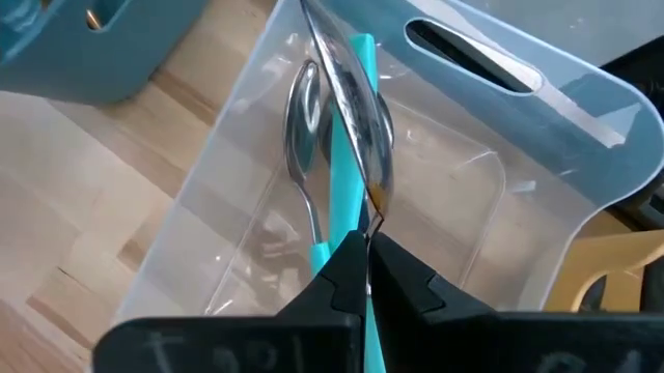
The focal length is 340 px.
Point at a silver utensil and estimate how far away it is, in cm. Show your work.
Location: (303, 103)
Opposite edges: (284, 152), (314, 151)
Size in pixels = sqrt((314 - 284)^2 + (152 - 151)^2) = 30 px
Physical size ≈ 1.4 cm
Depth = focal length * physical size / size in pixels = 340 * 1.4 / 30 = 15.9 cm
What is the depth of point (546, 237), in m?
0.184
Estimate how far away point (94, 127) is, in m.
0.186
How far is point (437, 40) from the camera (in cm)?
17.0
